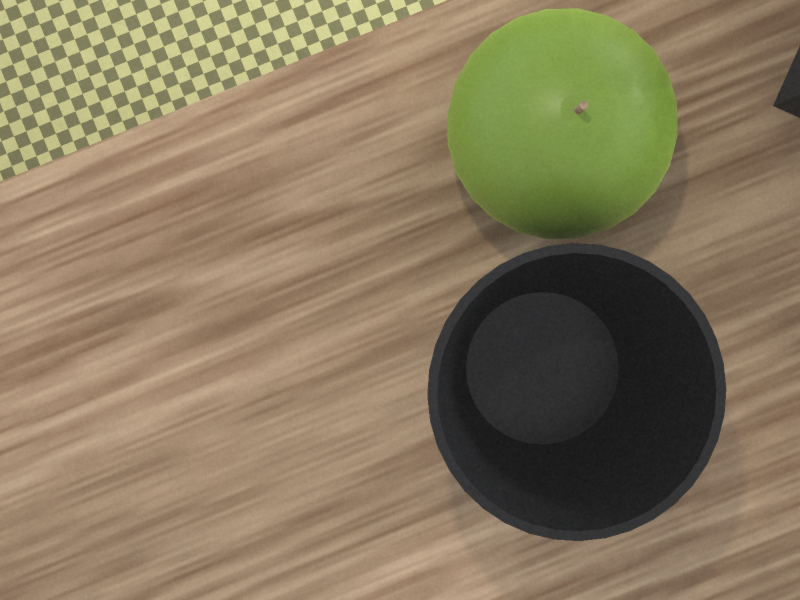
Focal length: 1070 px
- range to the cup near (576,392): 0.399 m
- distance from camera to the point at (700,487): 0.404 m
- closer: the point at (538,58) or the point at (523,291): the point at (538,58)
